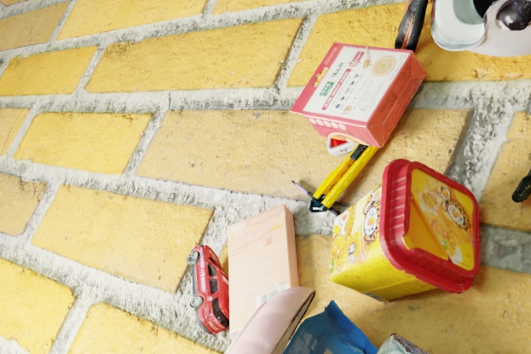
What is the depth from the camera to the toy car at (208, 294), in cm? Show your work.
Edge pixels: (205, 245), (212, 334)
Real size parallel to the image plane ≈ 11.2 cm
Size in the image = √((212 − 205)² + (334 − 245)²) = 89 px
Focal length ≈ 780 px
Depth = focal length × real size / size in the image = 780 × 11.2 / 89 = 98.2 cm
